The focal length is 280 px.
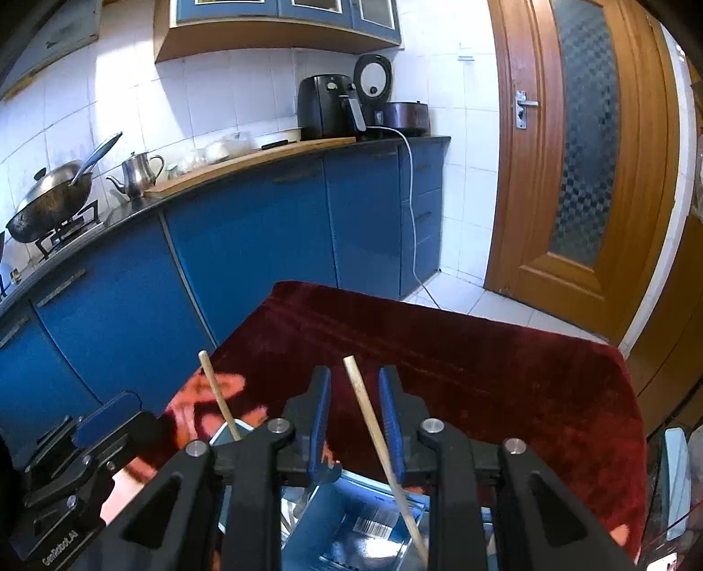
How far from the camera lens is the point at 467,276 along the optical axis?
1472 mm

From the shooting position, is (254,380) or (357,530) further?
(254,380)

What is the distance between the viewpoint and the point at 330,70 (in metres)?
1.113

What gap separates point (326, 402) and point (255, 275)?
0.668 meters

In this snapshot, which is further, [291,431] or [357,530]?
[357,530]

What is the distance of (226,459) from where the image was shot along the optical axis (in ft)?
0.197

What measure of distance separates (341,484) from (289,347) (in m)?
0.234

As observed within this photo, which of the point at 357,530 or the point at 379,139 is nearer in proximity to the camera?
the point at 357,530

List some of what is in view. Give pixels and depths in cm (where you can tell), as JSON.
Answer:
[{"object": "wooden door", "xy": [578, 162]}, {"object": "chopstick", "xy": [375, 424]}, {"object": "holder", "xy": [362, 523], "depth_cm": 16.3}]

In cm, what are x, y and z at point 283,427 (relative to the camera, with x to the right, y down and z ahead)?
(-2.1, 4.2, 7.4)

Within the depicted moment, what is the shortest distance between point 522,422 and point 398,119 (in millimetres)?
1199

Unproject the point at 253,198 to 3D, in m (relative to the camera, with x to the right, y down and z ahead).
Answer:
(-0.241, -0.216, 0.627)

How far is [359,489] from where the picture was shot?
0.392ft

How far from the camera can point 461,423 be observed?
0.762 ft

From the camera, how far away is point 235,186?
58.1 cm

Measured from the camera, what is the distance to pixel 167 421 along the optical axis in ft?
0.867

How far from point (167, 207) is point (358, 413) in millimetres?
547

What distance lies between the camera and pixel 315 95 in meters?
0.864
